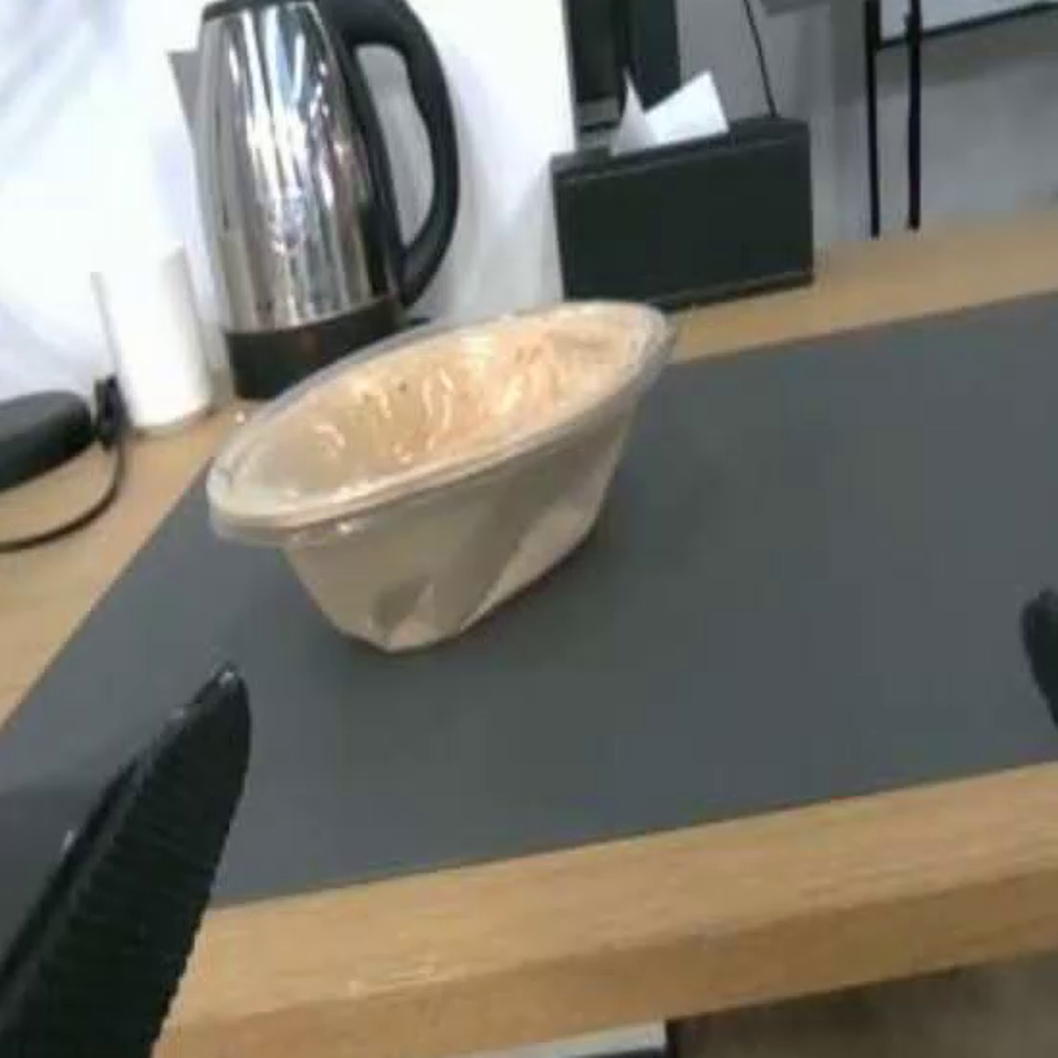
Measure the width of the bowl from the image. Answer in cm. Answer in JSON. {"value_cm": 12.3}
